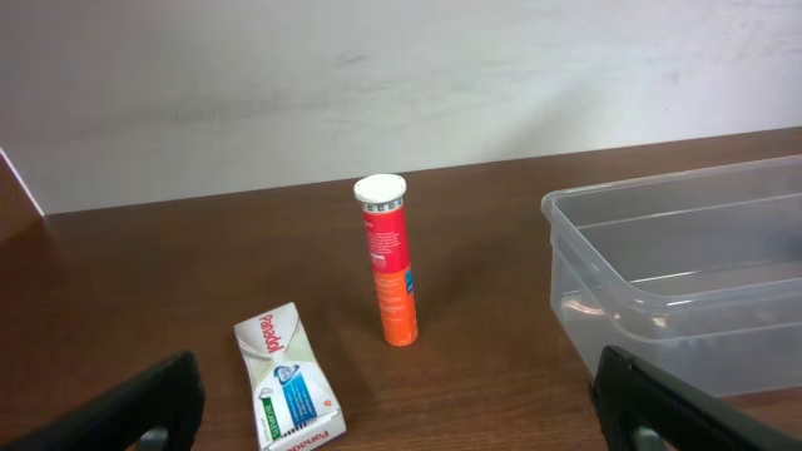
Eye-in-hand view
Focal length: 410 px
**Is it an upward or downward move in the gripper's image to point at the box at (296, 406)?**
Looks like down.

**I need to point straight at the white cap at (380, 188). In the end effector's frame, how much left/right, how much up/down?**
Shift 14 mm to the left and 23 mm down.

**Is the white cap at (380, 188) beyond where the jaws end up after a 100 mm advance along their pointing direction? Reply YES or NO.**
YES

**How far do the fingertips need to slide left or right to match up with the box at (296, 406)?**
65 mm to the left or so.

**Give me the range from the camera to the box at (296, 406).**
It's roughly 250 mm from the lens.

